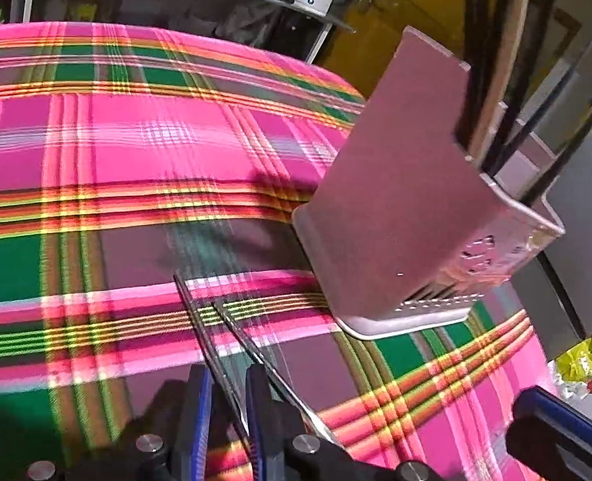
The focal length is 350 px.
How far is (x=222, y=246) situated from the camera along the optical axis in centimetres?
18.2

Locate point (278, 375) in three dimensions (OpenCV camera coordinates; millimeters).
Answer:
(-6, 59, 147)

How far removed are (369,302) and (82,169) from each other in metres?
0.173

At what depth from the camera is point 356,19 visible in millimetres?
1239

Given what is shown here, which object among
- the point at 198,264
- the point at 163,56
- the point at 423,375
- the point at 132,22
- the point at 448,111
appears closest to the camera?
the point at 448,111

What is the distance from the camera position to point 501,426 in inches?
8.15

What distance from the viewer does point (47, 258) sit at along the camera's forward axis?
0.128 metres

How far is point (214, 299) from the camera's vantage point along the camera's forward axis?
0.520 feet

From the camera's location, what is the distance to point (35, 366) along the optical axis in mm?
98

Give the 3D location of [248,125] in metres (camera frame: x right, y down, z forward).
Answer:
(-0.036, -0.096, 0.280)

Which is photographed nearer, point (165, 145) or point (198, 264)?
point (198, 264)

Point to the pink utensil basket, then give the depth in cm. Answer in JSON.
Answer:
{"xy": [396, 227], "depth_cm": 16.3}

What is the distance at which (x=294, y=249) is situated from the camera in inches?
8.17

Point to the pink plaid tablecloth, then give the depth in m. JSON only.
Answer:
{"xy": [6, 204], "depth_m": 0.131}

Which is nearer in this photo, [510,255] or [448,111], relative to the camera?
[448,111]

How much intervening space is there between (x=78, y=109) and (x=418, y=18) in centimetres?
164.9

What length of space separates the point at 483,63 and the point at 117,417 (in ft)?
0.621

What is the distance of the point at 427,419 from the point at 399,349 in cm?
4.6

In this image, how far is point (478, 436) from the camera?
0.616ft
